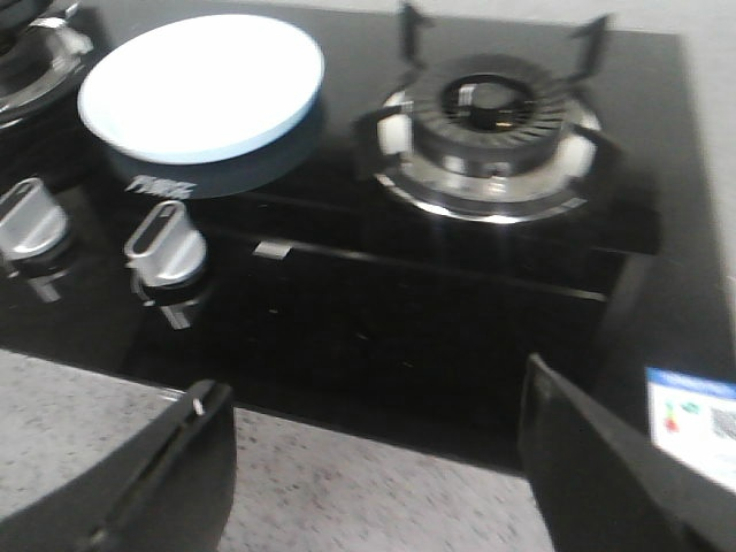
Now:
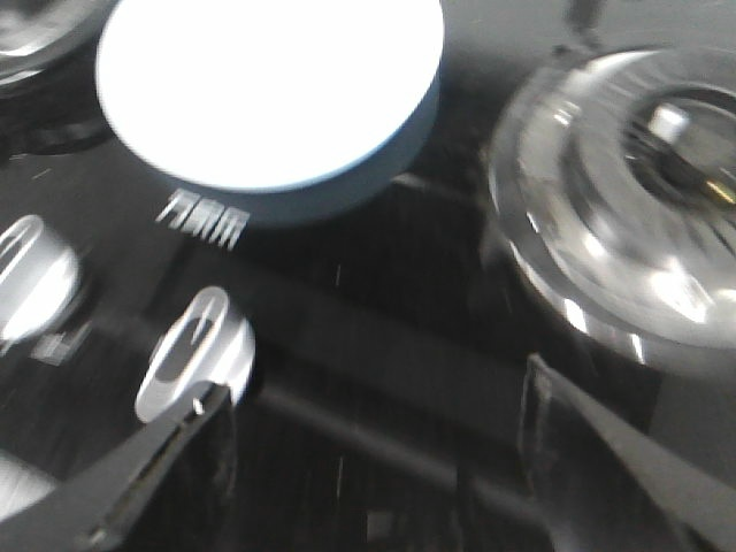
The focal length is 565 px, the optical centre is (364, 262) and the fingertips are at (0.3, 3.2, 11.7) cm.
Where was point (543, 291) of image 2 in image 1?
[404, 197]
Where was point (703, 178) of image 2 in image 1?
[494, 122]
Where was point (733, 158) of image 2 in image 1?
[507, 102]
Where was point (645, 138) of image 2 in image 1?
[457, 111]
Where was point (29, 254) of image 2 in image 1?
[31, 202]
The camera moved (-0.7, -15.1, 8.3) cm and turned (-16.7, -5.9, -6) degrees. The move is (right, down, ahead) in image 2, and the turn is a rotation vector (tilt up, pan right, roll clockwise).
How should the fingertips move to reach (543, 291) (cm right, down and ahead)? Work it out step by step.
In image 1: (404, 197)
Lens distortion: small
Corrected for the turn = (404, 197) rotated by (16.7, 5.9, 6) degrees = (486, 25)
Disparity in y = 25 - 291 = -266 px
Pixels from centre = 25 - 262 = -237 px
Depth = (focal length * move down - pixels from centre * move ahead) / disparity = (565 * (-15.1) - (-237) * 8.3) / (-266) = (-8531.5 - (-1967.1)) / (-266) = -6564.4 / (-266) = 24.7 cm
Right of the camera = (x - centre x) * depth / focal length = (543 - 364) * 24.7 / 565 = 7.8 cm
Down from the camera = (y - centre y) * depth / focal length = (291 - 262) * 24.7 / 565 = 1.3 cm
From the fingertips = (right, down, depth) - fingertips = (7.8, 1.3, 24.7) - (0.3, 3.2, 11.7) = (7.5, -1.9, 13.0) cm
Between the fingers? no
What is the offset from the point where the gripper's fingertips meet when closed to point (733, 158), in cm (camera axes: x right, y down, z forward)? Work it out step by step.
In image 1: (507, 102)
Lens distortion: small
Corrected for the turn = (507, 102) rotated by (16.7, 5.9, 6) degrees = (625, -85)
Disparity in y = -85 - 158 = -243 px
Pixels from centre = -85 - 262 = -347 px
Depth = (focal length * move down - pixels from centre * move ahead) / disparity = (565 * (-15.1) - (-347) * 8.3) / (-243) = (-8531.5 - (-2880.1)) / (-243) = -5651.4 / (-243) = 23.3 cm
Right of the camera ~ 15.0 cm
Down from the camera ~ -4.3 cm
From the fingertips = (right, down, depth) - fingertips = (15.0, -4.3, 23.3) - (0.3, 3.2, 11.7) = (14.7, -7.5, 11.6) cm
Between the fingers? no
